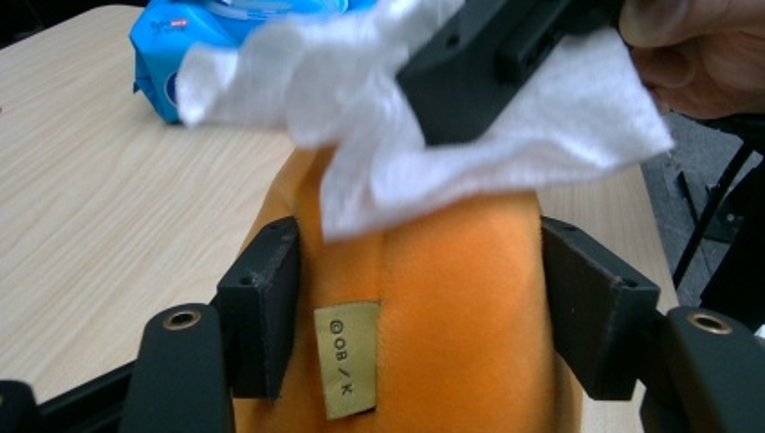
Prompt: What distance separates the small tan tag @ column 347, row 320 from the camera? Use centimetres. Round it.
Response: 7 cm.

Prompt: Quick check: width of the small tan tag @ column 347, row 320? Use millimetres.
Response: Best guess: 10 mm.

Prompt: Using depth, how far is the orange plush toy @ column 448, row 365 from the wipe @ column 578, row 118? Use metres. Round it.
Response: Looks like 0.06 m.

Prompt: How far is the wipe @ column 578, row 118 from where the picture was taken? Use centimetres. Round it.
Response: The wipe @ column 578, row 118 sits about 8 cm away.

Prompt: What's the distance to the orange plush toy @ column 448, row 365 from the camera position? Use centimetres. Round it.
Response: The orange plush toy @ column 448, row 365 sits about 7 cm away.

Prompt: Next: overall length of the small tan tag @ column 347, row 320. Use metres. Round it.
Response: Estimated 0.02 m.

